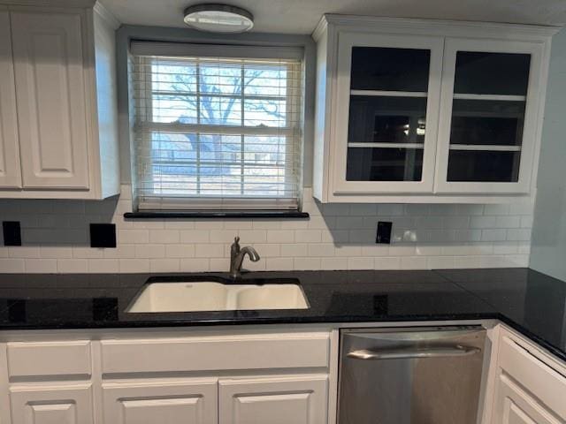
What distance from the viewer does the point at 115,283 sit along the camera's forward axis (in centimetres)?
184

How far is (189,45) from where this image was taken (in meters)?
1.93

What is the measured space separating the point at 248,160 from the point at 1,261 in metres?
1.35

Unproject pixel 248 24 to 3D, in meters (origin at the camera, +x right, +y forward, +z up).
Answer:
(-0.15, 1.66, 0.82)

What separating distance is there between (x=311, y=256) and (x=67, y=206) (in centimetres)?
129

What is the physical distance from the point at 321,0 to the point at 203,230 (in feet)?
3.97

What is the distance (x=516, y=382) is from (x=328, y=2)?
1.66 meters

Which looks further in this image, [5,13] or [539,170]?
[539,170]

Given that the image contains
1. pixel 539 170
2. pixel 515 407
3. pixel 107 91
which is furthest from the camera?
pixel 539 170

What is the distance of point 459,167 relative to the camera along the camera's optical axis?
5.95ft

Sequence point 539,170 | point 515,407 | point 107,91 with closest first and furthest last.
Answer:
point 515,407, point 107,91, point 539,170

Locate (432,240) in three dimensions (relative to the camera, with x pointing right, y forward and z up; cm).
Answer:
(84, 215, -16)

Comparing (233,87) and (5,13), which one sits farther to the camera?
(233,87)

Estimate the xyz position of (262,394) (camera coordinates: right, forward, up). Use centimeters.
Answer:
(-8, 153, -73)

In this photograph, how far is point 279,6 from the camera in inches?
62.3

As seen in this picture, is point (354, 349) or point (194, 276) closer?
point (354, 349)

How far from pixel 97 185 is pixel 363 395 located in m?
1.43

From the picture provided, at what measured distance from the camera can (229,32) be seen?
176 centimetres

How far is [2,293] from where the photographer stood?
1688mm

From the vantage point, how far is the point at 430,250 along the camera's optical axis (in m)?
2.15

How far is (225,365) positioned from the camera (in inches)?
58.9

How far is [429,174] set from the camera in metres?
1.79

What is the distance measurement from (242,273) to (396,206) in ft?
3.00
